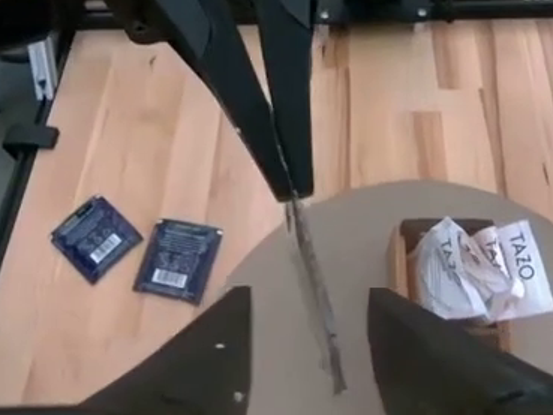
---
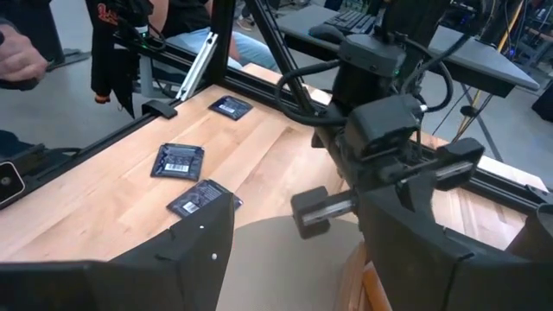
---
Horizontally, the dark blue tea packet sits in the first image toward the left.
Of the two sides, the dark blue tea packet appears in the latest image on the left.
